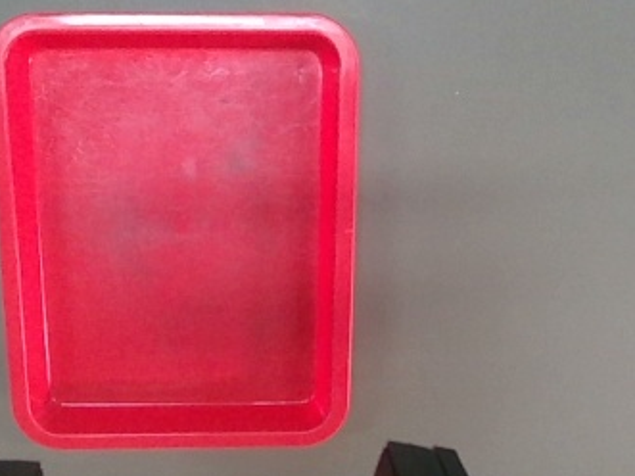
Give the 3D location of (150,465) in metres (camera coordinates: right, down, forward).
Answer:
(-0.141, 0.191, 0.617)

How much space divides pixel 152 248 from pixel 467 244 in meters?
0.25

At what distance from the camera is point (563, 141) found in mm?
590

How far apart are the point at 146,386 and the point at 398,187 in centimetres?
25.8

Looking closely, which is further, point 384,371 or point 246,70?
point 384,371

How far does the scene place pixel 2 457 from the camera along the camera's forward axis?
0.60 metres

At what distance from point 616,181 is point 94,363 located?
440 mm

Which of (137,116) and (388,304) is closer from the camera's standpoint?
(137,116)

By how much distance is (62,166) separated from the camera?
55.1 cm

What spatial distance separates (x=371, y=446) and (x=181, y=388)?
16.8 centimetres

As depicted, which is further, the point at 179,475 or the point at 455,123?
the point at 179,475

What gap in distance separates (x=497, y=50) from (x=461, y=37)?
0.03 metres

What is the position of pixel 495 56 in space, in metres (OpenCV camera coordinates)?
(0.133, -0.137, 0.569)

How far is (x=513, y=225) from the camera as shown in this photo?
601 mm

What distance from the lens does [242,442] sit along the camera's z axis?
58.9 centimetres

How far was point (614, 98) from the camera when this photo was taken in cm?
58.6

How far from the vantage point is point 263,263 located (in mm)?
585

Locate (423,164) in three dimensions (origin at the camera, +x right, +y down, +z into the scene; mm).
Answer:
(80, -57, 582)

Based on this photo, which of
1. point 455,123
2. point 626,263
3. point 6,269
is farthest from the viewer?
point 626,263

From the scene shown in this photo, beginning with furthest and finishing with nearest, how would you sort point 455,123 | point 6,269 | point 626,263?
point 626,263
point 455,123
point 6,269

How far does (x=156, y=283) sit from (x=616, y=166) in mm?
373

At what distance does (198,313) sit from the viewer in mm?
588

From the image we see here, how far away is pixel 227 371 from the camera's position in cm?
60.2
